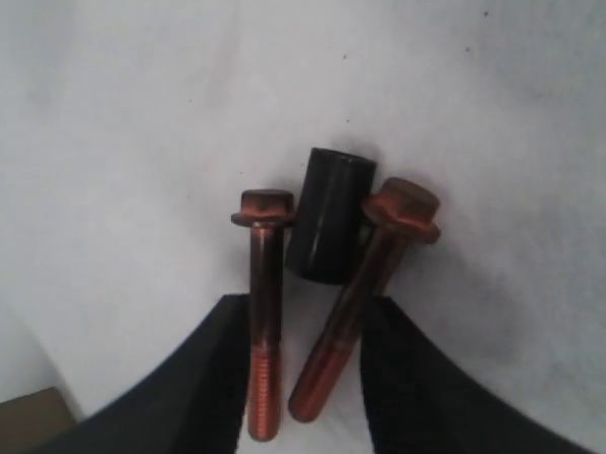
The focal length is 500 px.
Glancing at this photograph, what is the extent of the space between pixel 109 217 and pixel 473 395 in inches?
6.12

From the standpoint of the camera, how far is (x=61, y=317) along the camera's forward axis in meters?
0.21

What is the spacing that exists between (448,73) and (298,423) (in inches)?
4.27

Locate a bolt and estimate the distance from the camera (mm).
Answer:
(265, 302), 142 mm

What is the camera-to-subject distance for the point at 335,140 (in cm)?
14.2

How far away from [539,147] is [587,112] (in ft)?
0.04

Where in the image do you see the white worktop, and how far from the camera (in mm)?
[107,130], 191 mm

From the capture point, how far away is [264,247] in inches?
5.47

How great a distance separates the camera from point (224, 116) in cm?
16.2

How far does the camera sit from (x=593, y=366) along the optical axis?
0.374 ft

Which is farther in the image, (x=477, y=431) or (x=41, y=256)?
(x=41, y=256)

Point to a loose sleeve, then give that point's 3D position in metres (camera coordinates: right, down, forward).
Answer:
(329,216), at (0.007, -0.003, 0.127)

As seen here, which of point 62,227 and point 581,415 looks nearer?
point 581,415

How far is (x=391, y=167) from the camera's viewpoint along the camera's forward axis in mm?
134

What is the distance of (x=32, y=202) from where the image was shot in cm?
21.8

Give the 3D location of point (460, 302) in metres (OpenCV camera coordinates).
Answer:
(0.039, 0.019, 0.128)

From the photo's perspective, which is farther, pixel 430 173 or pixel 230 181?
pixel 230 181

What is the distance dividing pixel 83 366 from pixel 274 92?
0.14 meters

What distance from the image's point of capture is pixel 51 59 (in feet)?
0.67

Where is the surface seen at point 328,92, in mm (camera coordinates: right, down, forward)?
(7, -39, 142)
